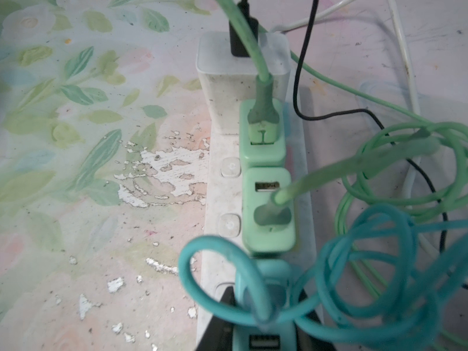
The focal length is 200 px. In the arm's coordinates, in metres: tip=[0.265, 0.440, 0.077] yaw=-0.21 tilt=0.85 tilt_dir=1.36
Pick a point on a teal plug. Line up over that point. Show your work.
Teal plug: pixel (282, 334)
Spot straight below the gripper: (259, 296)
Offset right in the image ≈ 0.008 m
Offset up in the image ≈ -0.009 m
Image right, in the arm's axes = (cos(yaw), sin(yaw)) = (cos(-0.21), sin(-0.21)) = (0.978, -0.208)
Image up, in the arm's axes = (-sin(yaw), cos(yaw)) = (0.208, 0.978)
Move = offset right × image right + offset up × image up = 0.008 × (0.978, -0.208) + (-0.009) × (0.208, 0.978) = (0.006, -0.010) m
Target = tip + move = (0.265, 0.440) + (0.006, -0.010) = (0.271, 0.430) m
Distance to move = √(0.006² + (-0.010)²) = 0.012 m
Lined up to begin with (within 0.02 m)? 0.012 < 0.02, so yes
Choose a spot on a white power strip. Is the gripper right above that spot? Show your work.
White power strip: pixel (216, 170)
Spot straight below the gripper: (259, 296)
Offset right in the image ≈ -0.031 m
Offset up in the image ≈ 0.073 m
Image right, in the arm's axes = (cos(yaw), sin(yaw)) = (cos(-0.21), sin(-0.21)) = (0.978, -0.208)
Image up, in the arm's axes = (-sin(yaw), cos(yaw)) = (0.208, 0.978)
Move = offset right × image right + offset up × image up = -0.031 × (0.978, -0.208) + 0.073 × (0.208, 0.978) = (-0.015, 0.078) m
Target = tip + move = (0.265, 0.440) + (-0.015, 0.078) = (0.250, 0.518) m
Distance to move = √((-0.015)² + 0.078²) = 0.079 m
Lined up (within 0.02 m)? 0.079 ≥ 0.02, so no
